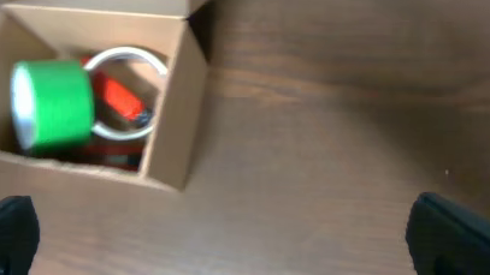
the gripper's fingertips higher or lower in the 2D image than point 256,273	Higher.
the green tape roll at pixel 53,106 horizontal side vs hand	Left.
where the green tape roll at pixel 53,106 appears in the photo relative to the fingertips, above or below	Above.
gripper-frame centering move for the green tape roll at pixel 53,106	Left: 14.2 cm and down: 8.5 cm.
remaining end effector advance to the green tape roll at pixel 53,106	21.8 cm.
